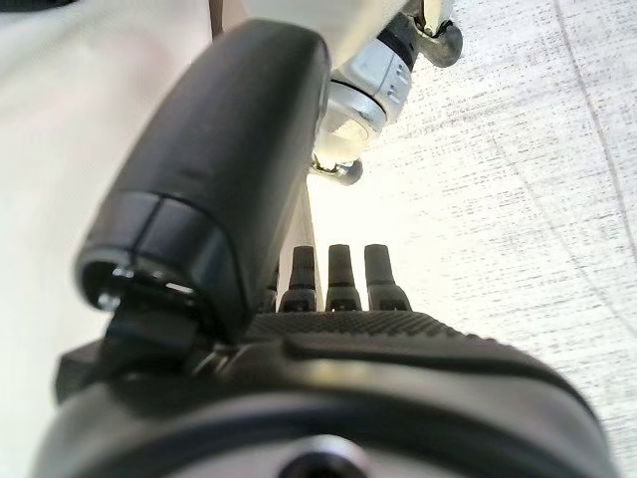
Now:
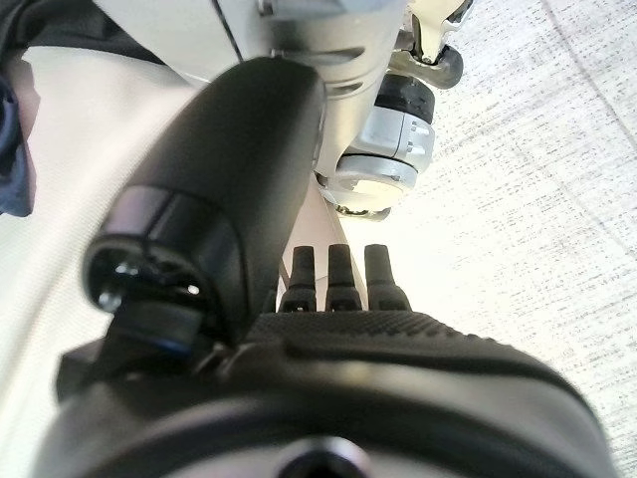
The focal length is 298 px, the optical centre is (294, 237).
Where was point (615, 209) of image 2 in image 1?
[567, 217]
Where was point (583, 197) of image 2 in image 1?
[541, 200]
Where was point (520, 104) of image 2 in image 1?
[505, 98]
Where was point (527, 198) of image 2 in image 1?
[489, 190]
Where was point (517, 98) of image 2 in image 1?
[504, 92]
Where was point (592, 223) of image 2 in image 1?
[543, 226]
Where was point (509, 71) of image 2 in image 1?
[503, 64]
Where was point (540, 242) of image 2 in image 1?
[492, 234]
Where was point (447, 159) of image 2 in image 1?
[425, 138]
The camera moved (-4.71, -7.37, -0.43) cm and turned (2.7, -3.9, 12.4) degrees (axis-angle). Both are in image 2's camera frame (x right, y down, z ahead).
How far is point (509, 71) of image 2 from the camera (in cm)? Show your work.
In image 1: (503, 64)
Lens distortion: small
Without the rotation = (503, 64) rotated by (-2.7, 3.9, -12.4) degrees = (485, 32)
Parallax in y = 32 - 71 = -39 px
Pixels from centre = 32 - 237 = -205 px
Depth = (focal length * move down - pixels from centre * move ahead) / parallax = (298 * (-7.37) - (-205) * (-0.43)) / (-39) = (-2196.26 - 88.15) / (-39) = -2284.41 / (-39) = 58.6 cm
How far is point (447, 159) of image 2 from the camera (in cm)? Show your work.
In image 1: (425, 138)
Lens distortion: small
Without the rotation = (425, 138) rotated by (-2.7, 3.9, -12.4) degrees = (424, 122)
Parallax in y = 122 - 159 = -37 px
Pixels from centre = 122 - 237 = -115 px
Depth = (focal length * move down - pixels from centre * move ahead) / parallax = (298 * (-7.37) - (-115) * (-0.43)) / (-37) = (-2196.26 - 49.45) / (-37) = -2245.71 / (-37) = 60.7 cm
